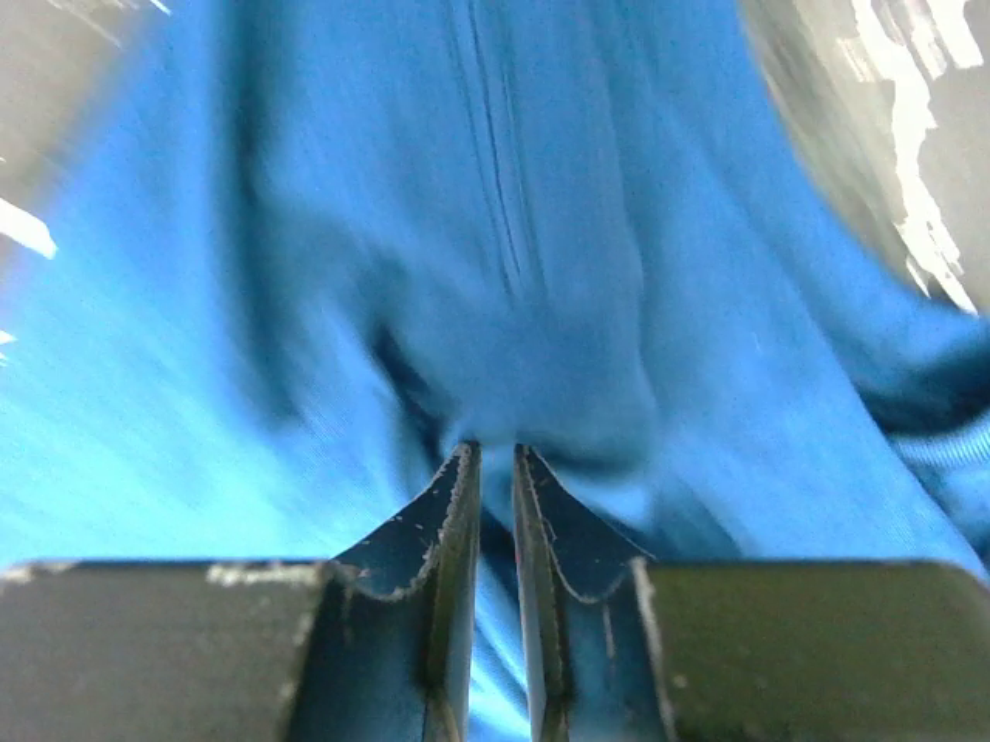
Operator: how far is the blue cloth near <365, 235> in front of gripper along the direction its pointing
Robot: About 3.4 cm.
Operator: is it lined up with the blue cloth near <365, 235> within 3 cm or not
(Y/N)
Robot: N.
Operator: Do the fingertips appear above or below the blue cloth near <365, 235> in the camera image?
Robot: Below.
